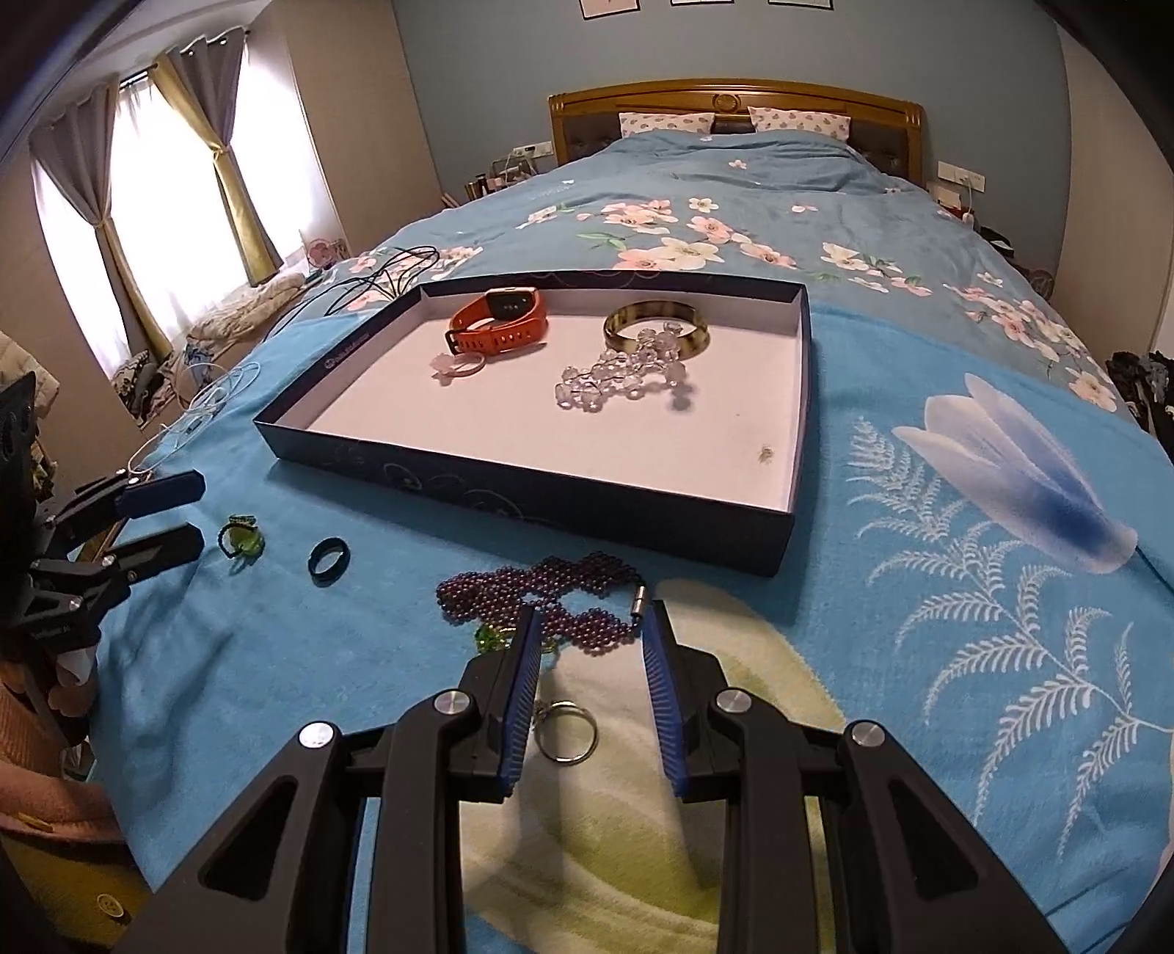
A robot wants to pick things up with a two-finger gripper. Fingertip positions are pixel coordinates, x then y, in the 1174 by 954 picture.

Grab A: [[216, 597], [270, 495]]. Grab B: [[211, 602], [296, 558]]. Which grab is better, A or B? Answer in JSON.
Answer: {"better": "A", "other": "misses"}

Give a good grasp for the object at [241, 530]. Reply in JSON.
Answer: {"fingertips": [[214, 575], [277, 509]]}

